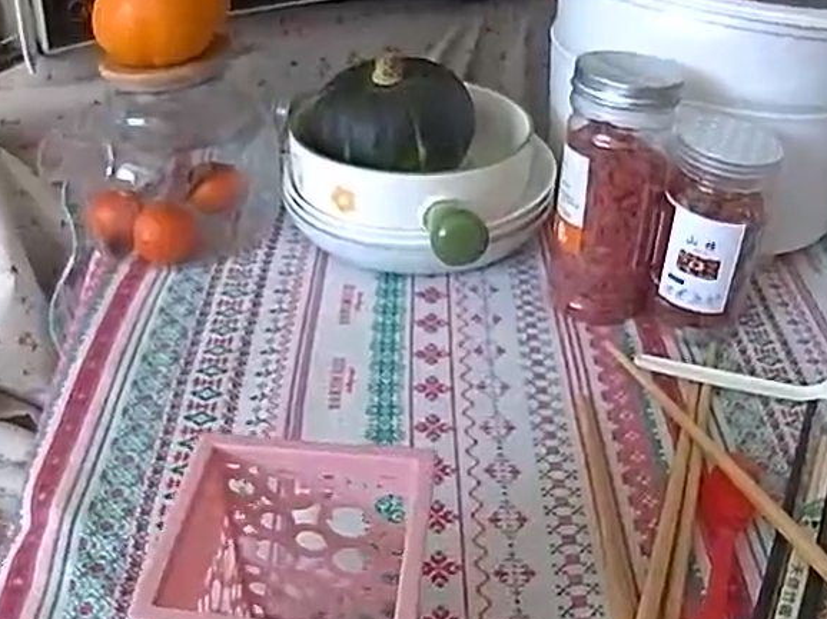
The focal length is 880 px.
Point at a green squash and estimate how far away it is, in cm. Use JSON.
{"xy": [401, 113], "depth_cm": 49.4}
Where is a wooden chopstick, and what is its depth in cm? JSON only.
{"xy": [806, 546], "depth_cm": 35.8}
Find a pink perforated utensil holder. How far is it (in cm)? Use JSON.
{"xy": [281, 578], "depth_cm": 31.4}
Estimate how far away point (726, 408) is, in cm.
45.5
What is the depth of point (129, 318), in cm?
48.8
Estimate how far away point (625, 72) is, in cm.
42.9
